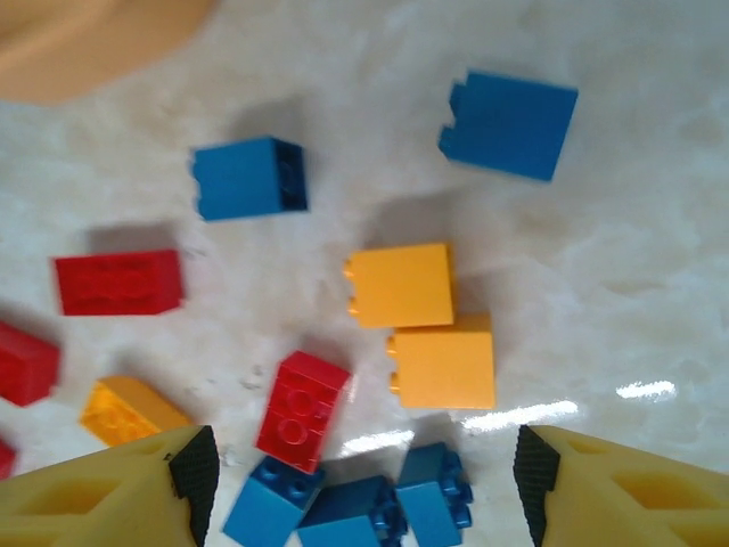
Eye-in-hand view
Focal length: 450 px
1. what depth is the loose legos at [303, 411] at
20.7 centimetres
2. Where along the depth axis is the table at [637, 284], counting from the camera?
18.2 centimetres
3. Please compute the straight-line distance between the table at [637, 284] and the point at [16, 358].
31.8 centimetres
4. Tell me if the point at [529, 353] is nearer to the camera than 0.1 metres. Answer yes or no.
No
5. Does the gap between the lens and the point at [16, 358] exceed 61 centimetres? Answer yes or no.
No
